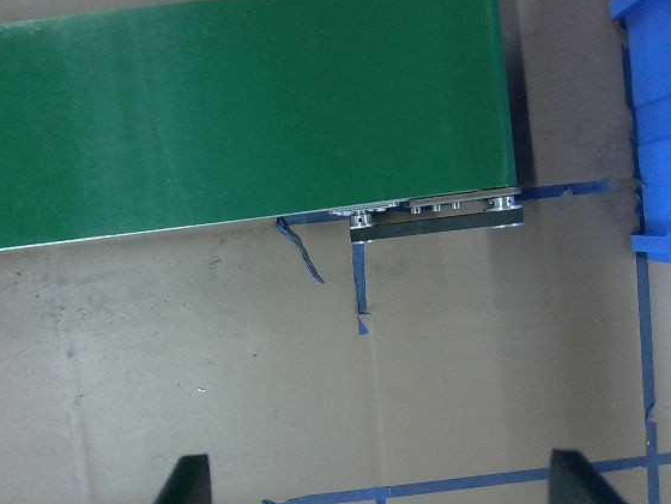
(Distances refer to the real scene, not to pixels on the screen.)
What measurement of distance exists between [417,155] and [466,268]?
123mm

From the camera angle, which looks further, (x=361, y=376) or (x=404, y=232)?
(x=361, y=376)

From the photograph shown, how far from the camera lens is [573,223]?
0.464 m

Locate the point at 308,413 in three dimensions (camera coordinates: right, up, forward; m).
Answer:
(-0.023, -0.135, 0.465)

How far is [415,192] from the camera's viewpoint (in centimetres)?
38.5

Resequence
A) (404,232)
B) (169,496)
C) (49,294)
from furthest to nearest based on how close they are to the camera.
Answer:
(49,294)
(404,232)
(169,496)

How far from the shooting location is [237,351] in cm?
46.1

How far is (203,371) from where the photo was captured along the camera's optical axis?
0.461m

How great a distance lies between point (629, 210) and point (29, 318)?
50.3cm

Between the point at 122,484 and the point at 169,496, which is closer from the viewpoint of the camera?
the point at 169,496

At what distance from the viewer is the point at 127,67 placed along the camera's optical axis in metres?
0.380

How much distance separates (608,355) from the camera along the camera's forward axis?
470 mm

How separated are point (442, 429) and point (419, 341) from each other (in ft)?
0.255

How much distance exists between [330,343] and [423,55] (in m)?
0.234

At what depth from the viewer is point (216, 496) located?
18.33 inches

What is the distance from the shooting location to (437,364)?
1.529ft

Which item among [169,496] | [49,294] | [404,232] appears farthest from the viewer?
[49,294]

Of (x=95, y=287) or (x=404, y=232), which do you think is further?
(x=95, y=287)

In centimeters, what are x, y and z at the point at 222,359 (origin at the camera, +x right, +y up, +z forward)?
(-9.4, -8.9, 46.1)

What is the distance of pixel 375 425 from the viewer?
467 millimetres

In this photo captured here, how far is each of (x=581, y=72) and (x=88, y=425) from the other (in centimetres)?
50.0

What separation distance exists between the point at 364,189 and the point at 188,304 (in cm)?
18.0

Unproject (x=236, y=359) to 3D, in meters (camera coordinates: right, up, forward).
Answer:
(-0.082, -0.089, 0.461)
